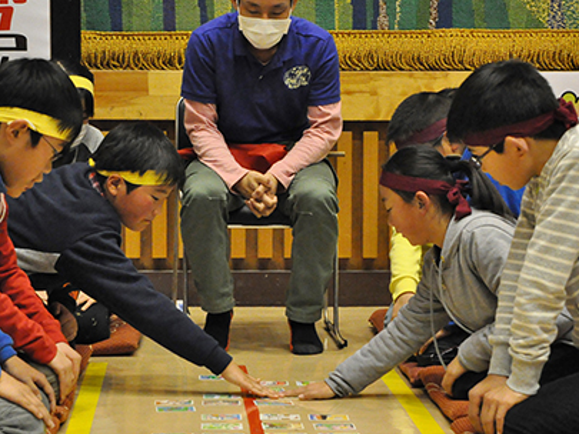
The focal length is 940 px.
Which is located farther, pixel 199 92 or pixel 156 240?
pixel 156 240

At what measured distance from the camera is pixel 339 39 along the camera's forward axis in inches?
167

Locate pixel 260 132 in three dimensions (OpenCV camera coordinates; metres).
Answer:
(-0.11, -0.32, 3.52)

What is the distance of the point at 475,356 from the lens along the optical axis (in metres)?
2.39

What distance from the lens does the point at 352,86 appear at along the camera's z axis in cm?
415

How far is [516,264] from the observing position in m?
2.11

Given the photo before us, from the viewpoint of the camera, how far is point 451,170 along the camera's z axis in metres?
2.53

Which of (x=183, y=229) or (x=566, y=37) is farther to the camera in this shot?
(x=566, y=37)

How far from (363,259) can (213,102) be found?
1227 millimetres

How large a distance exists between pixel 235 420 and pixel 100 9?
2.43m

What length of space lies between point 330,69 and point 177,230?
3.15ft

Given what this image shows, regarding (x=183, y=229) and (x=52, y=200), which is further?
(x=183, y=229)

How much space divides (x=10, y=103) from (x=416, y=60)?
255 centimetres

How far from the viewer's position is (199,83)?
11.3ft

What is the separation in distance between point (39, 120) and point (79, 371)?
977 mm

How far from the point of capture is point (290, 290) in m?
3.26

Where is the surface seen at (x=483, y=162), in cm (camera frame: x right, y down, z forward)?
(42, -12, 207)

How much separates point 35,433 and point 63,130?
0.65m

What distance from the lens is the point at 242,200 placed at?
11.0 feet

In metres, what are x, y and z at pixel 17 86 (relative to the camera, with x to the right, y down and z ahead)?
(-0.59, -0.28, 2.03)

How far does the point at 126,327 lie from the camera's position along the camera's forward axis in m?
3.46

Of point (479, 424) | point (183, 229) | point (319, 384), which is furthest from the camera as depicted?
point (183, 229)

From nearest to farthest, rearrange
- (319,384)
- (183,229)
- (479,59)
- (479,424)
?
(479,424), (319,384), (183,229), (479,59)
